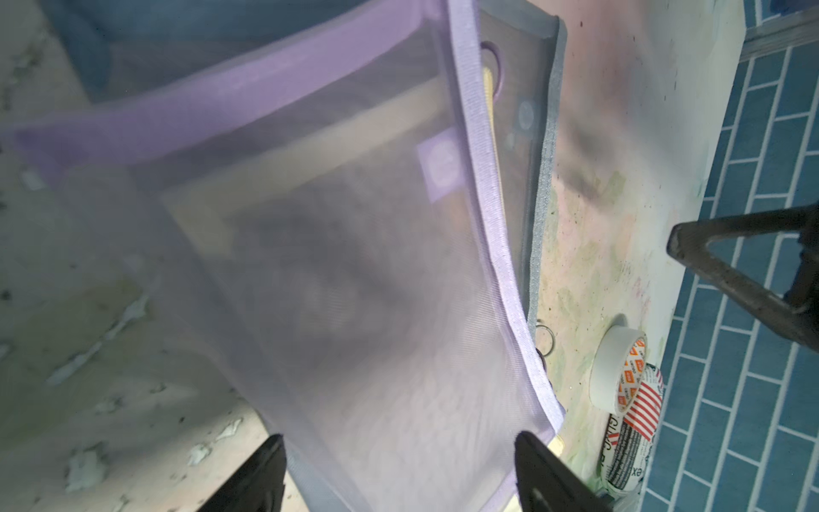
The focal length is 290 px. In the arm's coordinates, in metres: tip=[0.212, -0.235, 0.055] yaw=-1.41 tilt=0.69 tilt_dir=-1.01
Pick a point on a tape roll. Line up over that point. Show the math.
Tape roll: at (618, 365)
Going straight down, the gripper lands at: (347, 382)
Offset right in the picture ≈ 0.292 m
Offset up in the picture ≈ -0.081 m (measured in the arm's xy plane; from this camera angle, the point appears above the landing spot)
Picture right, in the arm's axes = (cos(yaw), sin(yaw)) = (cos(-1.41), sin(-1.41)) = (0.160, -0.987)
Picture up, in the arm's axes = (-sin(yaw), cos(yaw)) = (0.987, 0.160)
Move = offset right * picture right + offset up * picture up = 0.292 * (0.160, -0.987) + (-0.081) * (0.987, 0.160) = (-0.033, -0.301) m
Target = tip + move = (0.212, -0.235) + (-0.033, -0.301) = (0.179, -0.536) m
Distance to move = sqrt((-0.033)^2 + (-0.301)^2) = 0.303 m
Lined up to begin with (within 0.02 m)? 0.303 >= 0.02, so no
